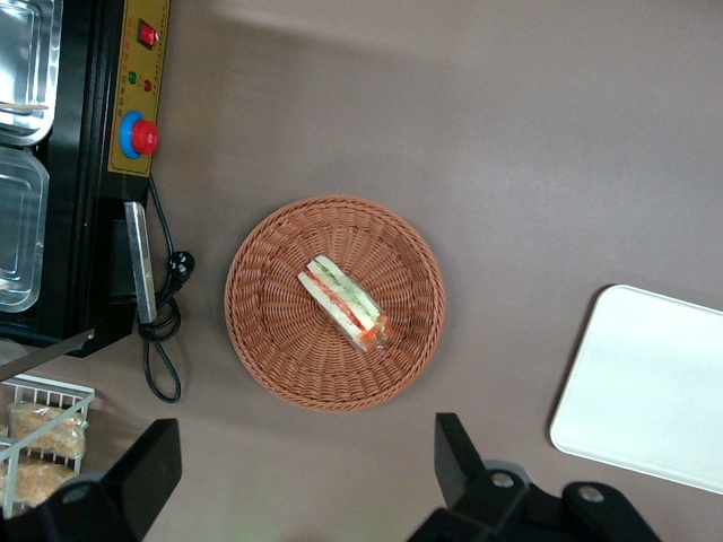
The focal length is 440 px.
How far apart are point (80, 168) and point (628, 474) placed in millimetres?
845

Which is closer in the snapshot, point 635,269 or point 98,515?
point 98,515

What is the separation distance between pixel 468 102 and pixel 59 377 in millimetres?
725

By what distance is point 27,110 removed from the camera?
467 millimetres

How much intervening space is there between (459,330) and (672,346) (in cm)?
31.1

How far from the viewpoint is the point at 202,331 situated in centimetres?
64.6

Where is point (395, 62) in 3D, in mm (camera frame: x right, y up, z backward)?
(42, 291, -592)

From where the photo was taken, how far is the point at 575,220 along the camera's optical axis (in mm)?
614

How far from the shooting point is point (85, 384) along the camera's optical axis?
66.3cm

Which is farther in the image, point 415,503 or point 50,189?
point 415,503

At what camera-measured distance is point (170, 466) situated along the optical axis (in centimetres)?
13.6

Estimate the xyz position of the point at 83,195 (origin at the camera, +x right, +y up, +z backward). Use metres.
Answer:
(-0.312, 0.090, -0.482)

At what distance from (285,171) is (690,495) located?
30.50 inches

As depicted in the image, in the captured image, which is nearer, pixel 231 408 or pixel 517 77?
pixel 517 77

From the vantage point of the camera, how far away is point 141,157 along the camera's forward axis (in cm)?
57.2

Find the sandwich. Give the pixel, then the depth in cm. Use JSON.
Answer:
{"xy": [345, 304], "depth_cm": 57.3}

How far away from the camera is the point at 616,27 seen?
1.903 feet

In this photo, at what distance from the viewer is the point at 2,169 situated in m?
0.48

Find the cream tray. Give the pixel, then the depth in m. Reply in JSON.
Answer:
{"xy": [655, 395], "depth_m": 0.643}

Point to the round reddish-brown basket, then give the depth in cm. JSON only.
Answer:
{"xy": [284, 339], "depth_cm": 62.5}
